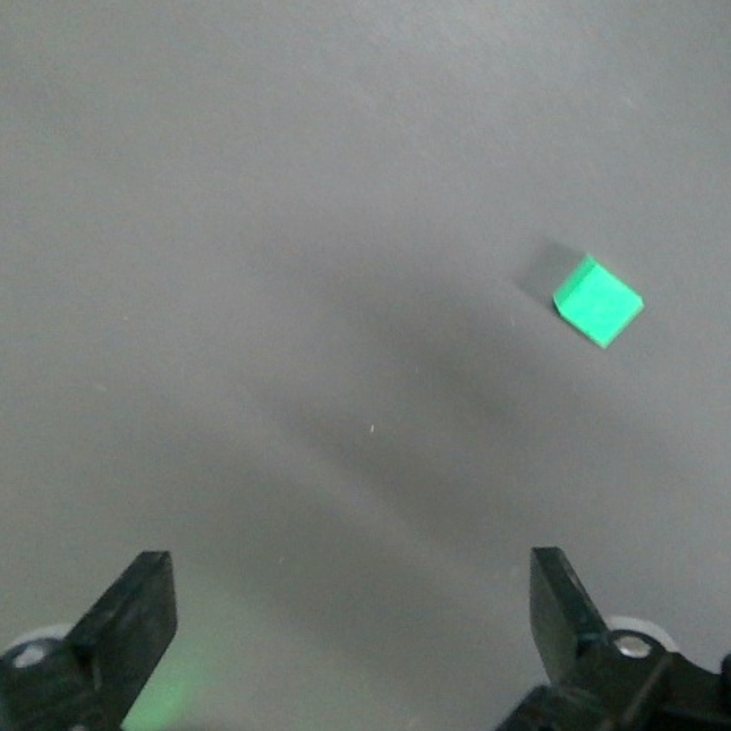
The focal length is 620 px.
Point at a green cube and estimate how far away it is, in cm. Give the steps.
Location: (594, 299)
Endpoints: (568, 279), (625, 326)
Apparent span = sqrt((625 - 568)^2 + (326 - 279)^2) = 74 px
Real span ≈ 4.7 cm
Depth = focal length * real span / apparent span = 620 * 4.7 / 74 = 39.4 cm
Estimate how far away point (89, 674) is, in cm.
11.2
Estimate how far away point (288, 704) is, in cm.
55.0
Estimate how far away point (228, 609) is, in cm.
52.3
